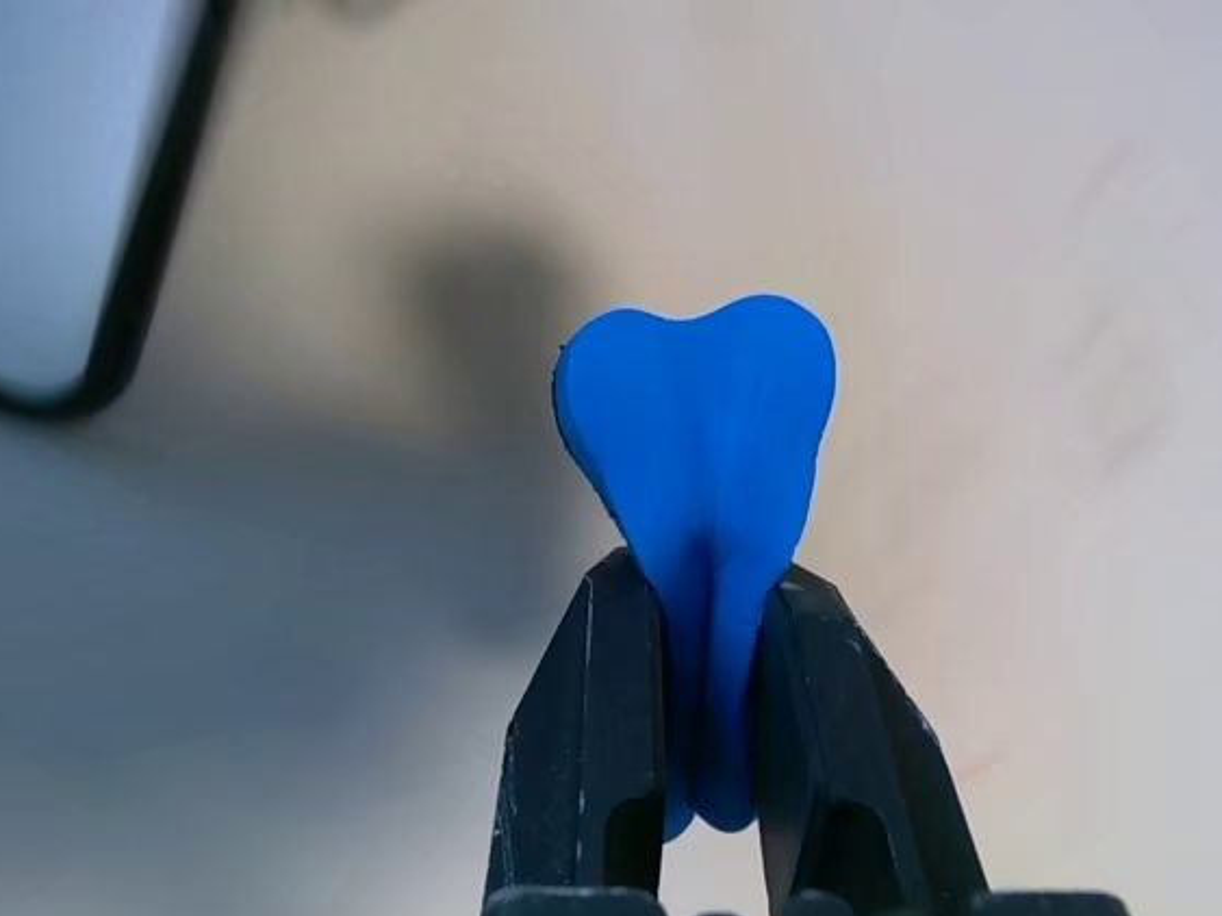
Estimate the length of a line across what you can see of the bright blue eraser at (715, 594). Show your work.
Real span ≈ 6.5 cm
Opposite edges: (688, 320), (738, 827)
Span in pixels = √((738 - 688)² + (827 - 320)²) = 509 px
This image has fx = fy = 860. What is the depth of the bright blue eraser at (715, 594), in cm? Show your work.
Depth = focal length · real span / span in pixels = 860 · 6.5 / 509 = 11.0 cm
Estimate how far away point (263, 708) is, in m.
0.127
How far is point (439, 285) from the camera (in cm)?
13.5
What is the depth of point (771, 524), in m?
0.104
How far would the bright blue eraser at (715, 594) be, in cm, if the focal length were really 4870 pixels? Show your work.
Depth = focal length · real span / span in pixels = 4870 · 6.5 / 509 = 62.2 cm
